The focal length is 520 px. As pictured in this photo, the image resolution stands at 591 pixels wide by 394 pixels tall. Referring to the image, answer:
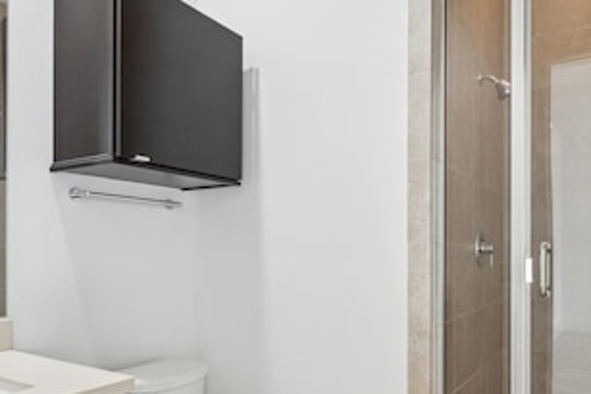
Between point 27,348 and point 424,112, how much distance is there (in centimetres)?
149

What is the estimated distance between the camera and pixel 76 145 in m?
1.65

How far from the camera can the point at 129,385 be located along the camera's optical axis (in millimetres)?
1227

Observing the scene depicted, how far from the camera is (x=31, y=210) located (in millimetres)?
1683

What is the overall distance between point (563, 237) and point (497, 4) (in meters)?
0.80

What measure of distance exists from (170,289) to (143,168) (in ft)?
2.06

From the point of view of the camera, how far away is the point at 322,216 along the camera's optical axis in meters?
1.95

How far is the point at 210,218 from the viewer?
2.22m

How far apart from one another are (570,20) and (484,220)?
687mm

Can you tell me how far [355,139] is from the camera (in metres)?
1.91

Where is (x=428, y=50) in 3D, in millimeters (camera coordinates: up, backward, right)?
(469, -1782, 437)

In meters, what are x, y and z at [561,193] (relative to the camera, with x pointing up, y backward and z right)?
(0.01, -1.74, 0.88)

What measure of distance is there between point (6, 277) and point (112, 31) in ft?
2.68

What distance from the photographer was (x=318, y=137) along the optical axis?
78.3 inches

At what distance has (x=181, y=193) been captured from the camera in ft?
7.32

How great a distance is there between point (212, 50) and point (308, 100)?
0.39m

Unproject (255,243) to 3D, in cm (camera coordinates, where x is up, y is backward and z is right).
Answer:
(-19, -209, -16)

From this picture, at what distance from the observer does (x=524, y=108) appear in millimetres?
1749
